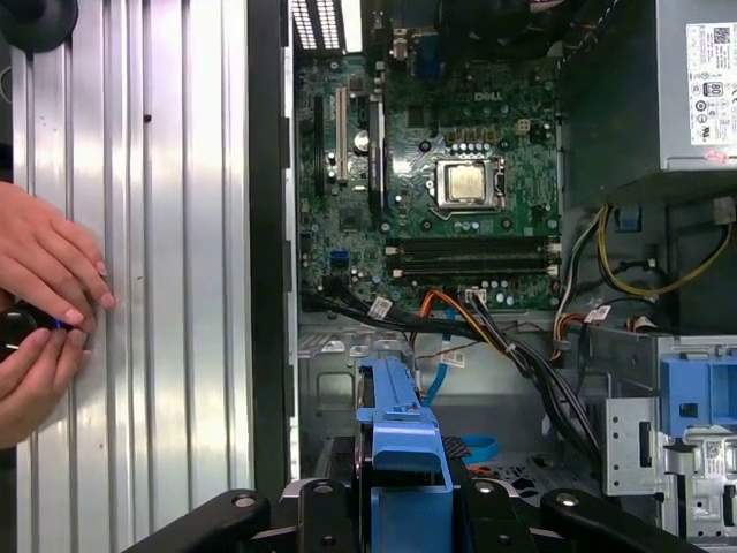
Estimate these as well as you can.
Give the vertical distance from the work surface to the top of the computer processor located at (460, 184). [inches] approximately 1.0 inches
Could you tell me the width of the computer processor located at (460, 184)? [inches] approximately 2.1 inches
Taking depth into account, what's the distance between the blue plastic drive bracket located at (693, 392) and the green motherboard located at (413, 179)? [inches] approximately 10.9 inches
